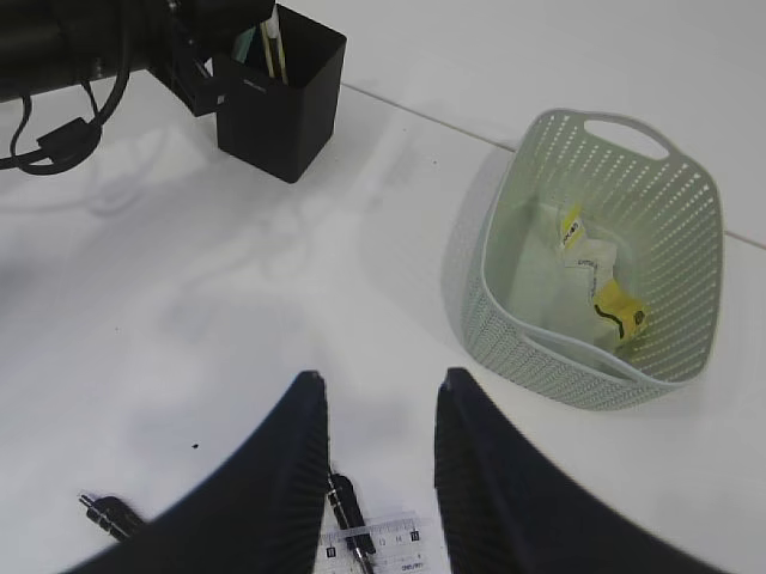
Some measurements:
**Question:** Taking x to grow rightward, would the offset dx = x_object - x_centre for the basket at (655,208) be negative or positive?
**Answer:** Positive.

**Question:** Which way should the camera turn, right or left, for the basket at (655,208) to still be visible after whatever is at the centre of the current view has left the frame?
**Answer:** Right.

